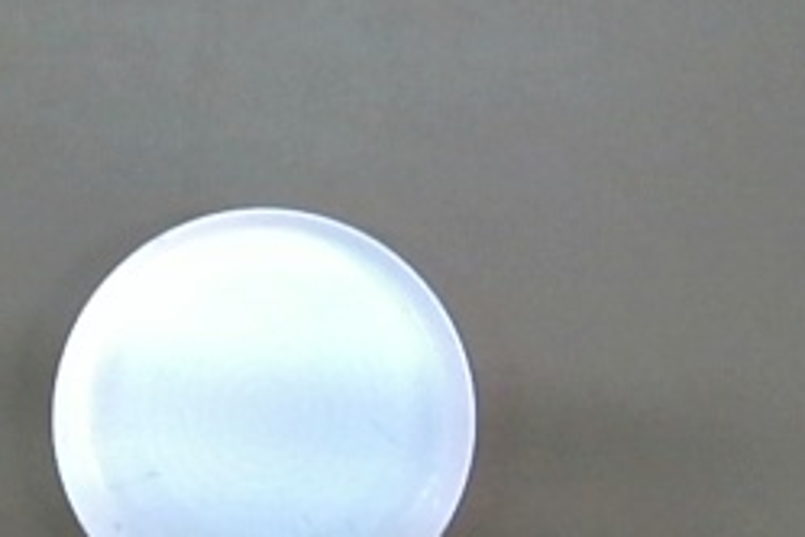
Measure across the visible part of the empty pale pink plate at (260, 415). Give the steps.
Physical size: about 18.6 cm
Opposite edges: (53, 418), (476, 418)
Size in the image = 476 - 53 = 423 px
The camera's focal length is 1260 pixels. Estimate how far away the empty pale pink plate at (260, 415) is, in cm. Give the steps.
Distance = focal length * physical size / size in the image = 1260 * 18.6 / 423 = 55.4 cm
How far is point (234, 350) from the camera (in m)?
0.555
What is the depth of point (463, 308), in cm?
56.1
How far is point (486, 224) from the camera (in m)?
0.561
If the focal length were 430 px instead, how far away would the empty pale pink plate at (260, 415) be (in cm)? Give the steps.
Distance = focal length * physical size / size in the image = 430 * 18.6 / 423 = 18.9 cm
